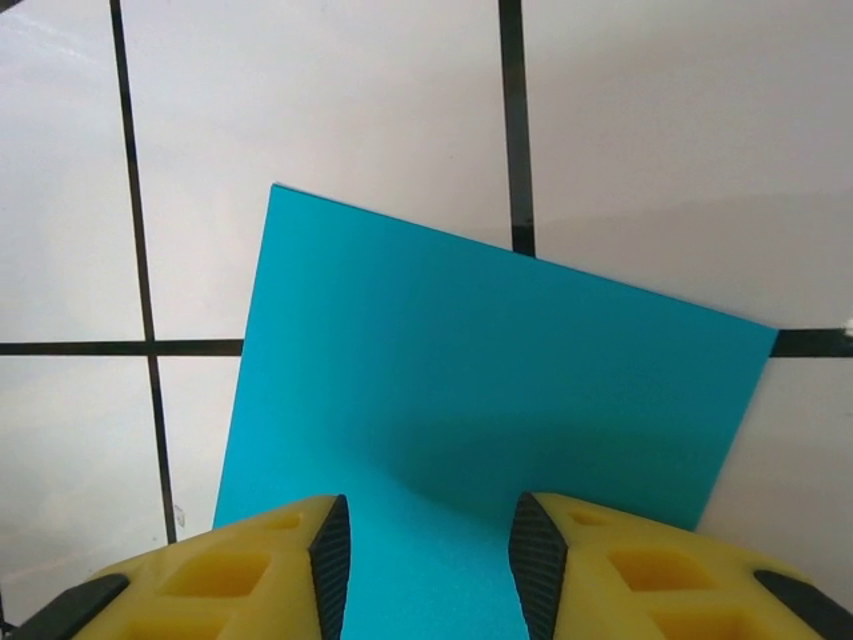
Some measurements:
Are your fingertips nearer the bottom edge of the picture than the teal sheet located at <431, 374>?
Yes

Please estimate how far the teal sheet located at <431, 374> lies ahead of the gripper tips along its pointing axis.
1.6 cm

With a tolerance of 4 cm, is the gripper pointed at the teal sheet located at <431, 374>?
Yes

